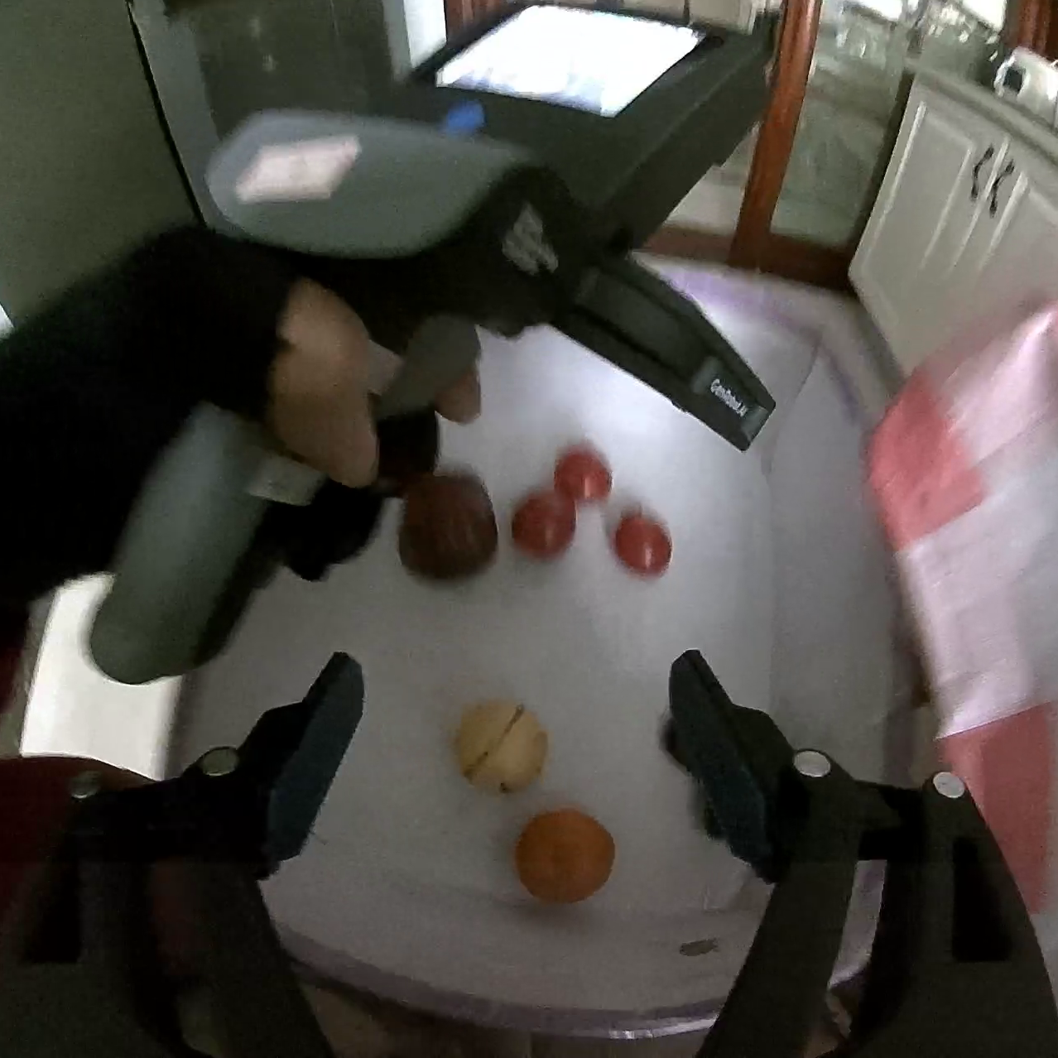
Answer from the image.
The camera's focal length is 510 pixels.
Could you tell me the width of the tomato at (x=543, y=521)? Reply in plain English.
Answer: It measures about 0.037 metres.
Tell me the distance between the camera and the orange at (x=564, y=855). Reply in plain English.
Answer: That's 0.196 metres.
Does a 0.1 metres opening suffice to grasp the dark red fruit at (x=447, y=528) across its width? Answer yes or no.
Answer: yes
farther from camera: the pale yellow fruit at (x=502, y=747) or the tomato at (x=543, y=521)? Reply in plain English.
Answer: The tomato, by depth.
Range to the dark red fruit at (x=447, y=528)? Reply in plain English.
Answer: That's 0.266 metres.
